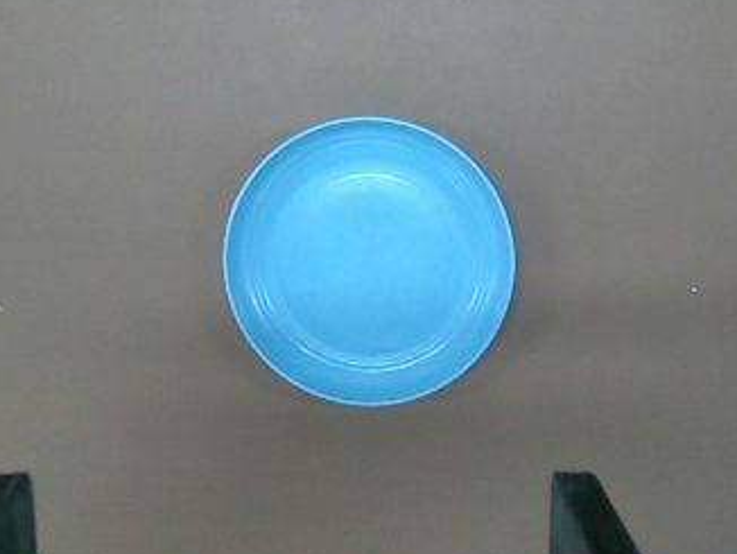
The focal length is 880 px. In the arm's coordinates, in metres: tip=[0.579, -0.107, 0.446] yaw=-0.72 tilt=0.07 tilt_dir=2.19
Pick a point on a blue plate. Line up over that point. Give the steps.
Blue plate: pixel (371, 243)
Spot straight below the gripper: (382, 205)
Error right in the image ≈ -0.008 m
Error up in the image ≈ -0.026 m
Image right, in the arm's axes = (cos(yaw), sin(yaw)) = (cos(-0.72), sin(-0.72)) = (0.752, -0.659)
Image up, in the arm's axes = (-sin(yaw), cos(yaw)) = (0.659, 0.752)
Move = error right × image right + error up × image up = -0.008 × (0.752, -0.659) + (-0.026) × (0.659, 0.752) = (-0.023, -0.014) m
Goal = tip + move = (0.579, -0.107) + (-0.023, -0.014) = (0.556, -0.121) m
Length of the move = √((-0.023)² + (-0.014)²) = 0.027 m
Lined up to begin with (within 0.02 m)? 0.027 ≥ 0.02, so no
